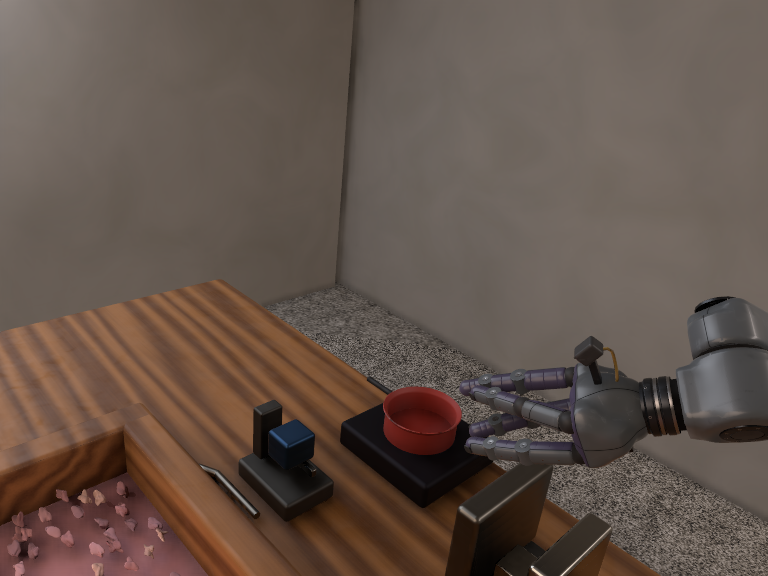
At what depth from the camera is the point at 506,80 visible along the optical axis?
2509 mm

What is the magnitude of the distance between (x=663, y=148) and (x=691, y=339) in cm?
168.1

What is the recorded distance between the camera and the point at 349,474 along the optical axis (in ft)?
3.32

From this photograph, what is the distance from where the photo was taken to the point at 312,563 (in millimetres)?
847

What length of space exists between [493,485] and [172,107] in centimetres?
222.7

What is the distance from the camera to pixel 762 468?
2.13 meters

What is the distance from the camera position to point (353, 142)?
127.74 inches

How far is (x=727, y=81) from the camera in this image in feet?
6.38

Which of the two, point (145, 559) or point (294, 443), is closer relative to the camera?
point (145, 559)

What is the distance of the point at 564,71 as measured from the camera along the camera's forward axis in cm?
232.3

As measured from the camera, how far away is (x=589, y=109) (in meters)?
2.29

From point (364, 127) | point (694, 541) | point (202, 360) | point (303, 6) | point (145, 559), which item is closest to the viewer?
point (145, 559)

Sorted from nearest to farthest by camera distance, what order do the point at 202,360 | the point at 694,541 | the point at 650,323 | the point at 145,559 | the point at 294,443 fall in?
the point at 145,559
the point at 294,443
the point at 202,360
the point at 694,541
the point at 650,323

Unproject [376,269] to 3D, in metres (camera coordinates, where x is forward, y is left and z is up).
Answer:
(3.338, 0.040, 0.098)

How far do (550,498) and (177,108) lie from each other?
204.8cm

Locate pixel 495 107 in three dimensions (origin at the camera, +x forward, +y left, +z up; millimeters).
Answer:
(2575, -455, 736)

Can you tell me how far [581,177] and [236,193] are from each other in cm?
150.5

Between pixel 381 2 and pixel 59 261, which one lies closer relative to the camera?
pixel 59 261

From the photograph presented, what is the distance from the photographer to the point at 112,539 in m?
0.81

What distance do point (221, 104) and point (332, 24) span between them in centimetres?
67.1

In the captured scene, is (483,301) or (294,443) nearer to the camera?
(294,443)

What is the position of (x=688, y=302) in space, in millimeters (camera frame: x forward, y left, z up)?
(2184, -1053, -50)

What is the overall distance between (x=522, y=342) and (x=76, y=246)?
186.7 centimetres
